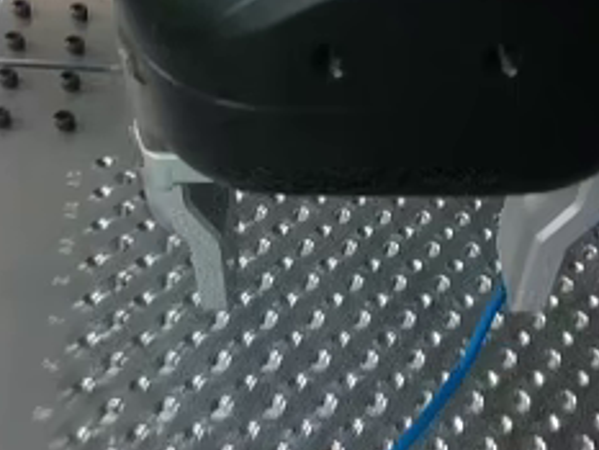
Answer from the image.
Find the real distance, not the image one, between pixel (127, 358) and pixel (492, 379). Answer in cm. ~14.8 centimetres
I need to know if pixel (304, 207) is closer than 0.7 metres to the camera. Yes.
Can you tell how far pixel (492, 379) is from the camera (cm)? Close to 32.0 centimetres.
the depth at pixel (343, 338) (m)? 0.322 metres.
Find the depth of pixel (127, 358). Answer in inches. Pixel (127, 358) sits about 11.8 inches away.
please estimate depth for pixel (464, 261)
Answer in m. The depth is 0.360 metres.
